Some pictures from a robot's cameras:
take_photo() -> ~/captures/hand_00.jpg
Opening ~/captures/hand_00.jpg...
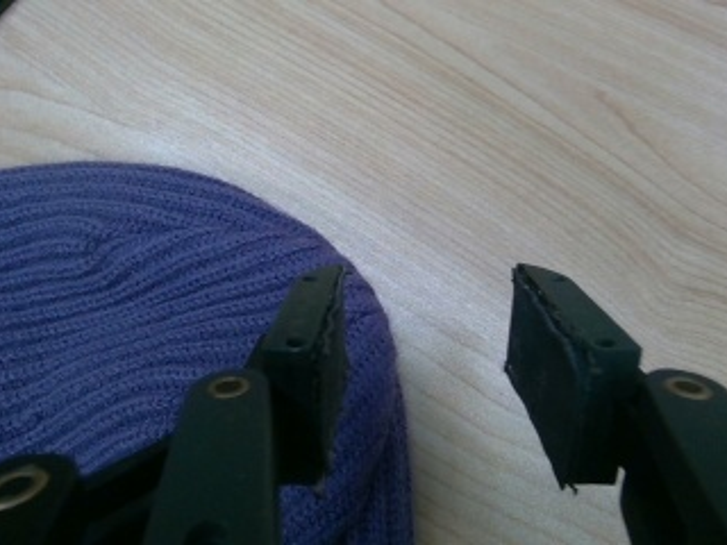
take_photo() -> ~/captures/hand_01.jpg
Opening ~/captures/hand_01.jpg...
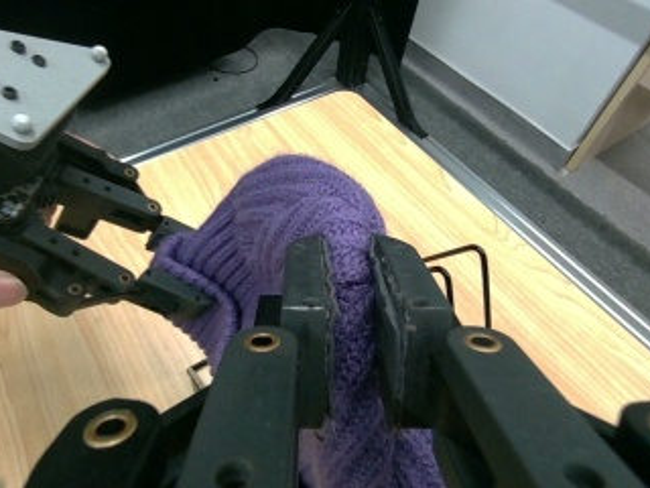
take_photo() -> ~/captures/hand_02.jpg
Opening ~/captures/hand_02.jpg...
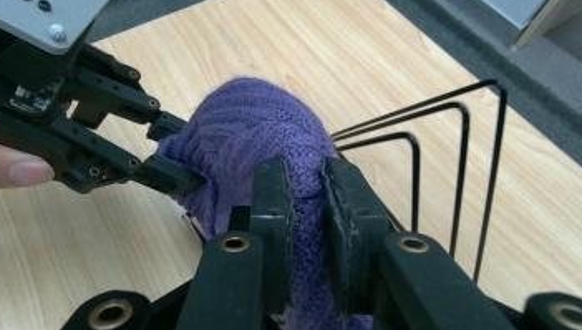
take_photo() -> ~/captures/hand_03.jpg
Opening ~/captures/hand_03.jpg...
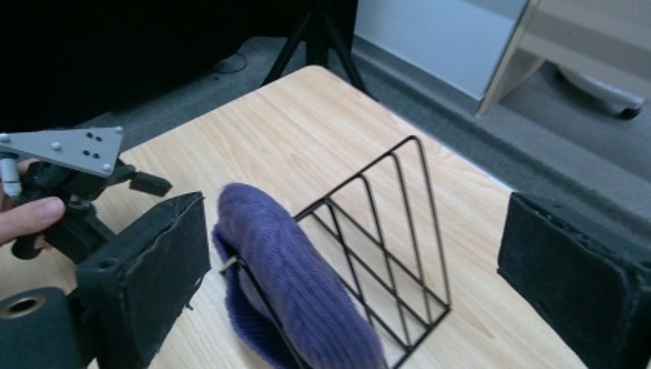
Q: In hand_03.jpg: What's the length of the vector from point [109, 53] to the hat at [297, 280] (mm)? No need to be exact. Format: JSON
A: {"value_mm": 1521}
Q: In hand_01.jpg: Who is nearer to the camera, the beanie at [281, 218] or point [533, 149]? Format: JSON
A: {"value": "beanie at [281, 218]"}
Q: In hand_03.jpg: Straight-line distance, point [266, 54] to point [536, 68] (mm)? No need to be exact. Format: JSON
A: {"value_mm": 1390}
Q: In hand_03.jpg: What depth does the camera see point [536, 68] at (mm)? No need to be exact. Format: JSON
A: {"value_mm": 1641}
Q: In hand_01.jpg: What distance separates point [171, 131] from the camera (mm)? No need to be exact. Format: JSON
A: {"value_mm": 1474}
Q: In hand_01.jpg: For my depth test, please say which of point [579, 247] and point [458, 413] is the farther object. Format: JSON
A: {"value": "point [579, 247]"}
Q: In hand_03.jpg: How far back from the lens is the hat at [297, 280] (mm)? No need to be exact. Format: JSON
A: {"value_mm": 181}
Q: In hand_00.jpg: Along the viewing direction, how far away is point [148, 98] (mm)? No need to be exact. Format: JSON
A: {"value_mm": 173}
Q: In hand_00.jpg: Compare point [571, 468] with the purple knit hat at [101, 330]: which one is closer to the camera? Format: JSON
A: {"value": "point [571, 468]"}
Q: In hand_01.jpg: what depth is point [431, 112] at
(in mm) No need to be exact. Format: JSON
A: {"value_mm": 1557}
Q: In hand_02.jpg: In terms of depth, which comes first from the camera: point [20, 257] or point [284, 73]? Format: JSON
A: {"value": "point [20, 257]"}
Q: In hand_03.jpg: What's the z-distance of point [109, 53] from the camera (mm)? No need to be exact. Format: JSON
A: {"value_mm": 1313}
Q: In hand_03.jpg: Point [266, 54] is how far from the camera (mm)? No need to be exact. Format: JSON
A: {"value_mm": 1829}
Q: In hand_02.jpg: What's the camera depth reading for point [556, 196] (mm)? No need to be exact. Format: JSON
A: {"value_mm": 350}
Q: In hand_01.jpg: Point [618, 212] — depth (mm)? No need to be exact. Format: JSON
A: {"value_mm": 1326}
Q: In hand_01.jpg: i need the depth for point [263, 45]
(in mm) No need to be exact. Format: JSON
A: {"value_mm": 1812}
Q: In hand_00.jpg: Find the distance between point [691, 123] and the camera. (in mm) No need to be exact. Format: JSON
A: {"value_mm": 160}
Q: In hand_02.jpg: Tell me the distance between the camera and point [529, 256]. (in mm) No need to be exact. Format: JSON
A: {"value_mm": 320}
